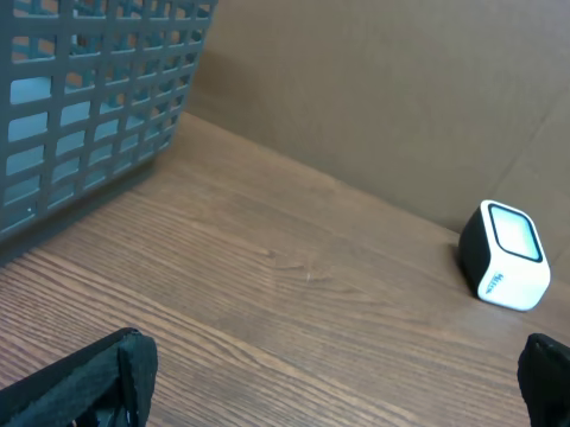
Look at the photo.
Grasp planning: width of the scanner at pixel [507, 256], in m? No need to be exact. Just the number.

0.12

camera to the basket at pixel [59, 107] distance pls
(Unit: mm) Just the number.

233

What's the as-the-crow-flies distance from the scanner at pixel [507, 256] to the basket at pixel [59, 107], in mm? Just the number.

460

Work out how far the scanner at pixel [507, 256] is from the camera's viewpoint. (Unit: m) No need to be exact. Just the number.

0.47

